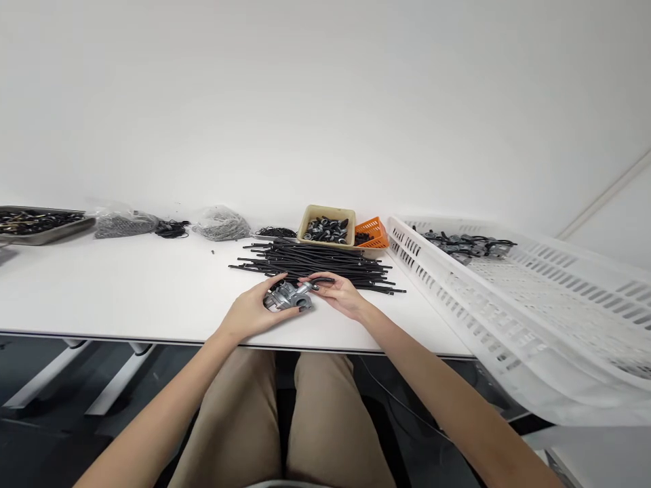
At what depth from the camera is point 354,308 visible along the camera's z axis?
0.375m

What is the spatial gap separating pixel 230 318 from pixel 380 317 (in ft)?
0.791

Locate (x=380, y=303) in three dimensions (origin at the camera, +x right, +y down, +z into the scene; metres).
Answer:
(0.115, 0.166, 0.466)

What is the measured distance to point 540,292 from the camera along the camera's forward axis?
0.604 meters

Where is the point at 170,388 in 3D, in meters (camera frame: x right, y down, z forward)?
(-0.182, 0.224, 0.236)

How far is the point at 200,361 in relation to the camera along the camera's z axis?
0.846 feet

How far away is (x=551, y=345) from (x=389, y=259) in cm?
38.5

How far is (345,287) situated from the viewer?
0.398m

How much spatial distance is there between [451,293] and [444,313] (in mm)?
59

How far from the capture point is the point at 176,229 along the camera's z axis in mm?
614

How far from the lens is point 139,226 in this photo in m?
0.579

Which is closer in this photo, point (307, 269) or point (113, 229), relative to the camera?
point (307, 269)

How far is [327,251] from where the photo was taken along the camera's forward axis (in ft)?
1.831

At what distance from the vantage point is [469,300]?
394 millimetres

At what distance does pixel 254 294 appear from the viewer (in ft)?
1.099

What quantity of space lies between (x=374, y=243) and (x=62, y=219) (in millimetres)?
904

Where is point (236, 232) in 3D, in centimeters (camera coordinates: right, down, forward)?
(-27.2, -4.6, 62.5)

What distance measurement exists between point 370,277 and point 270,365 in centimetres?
37.6

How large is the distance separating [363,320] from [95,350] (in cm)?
123.5
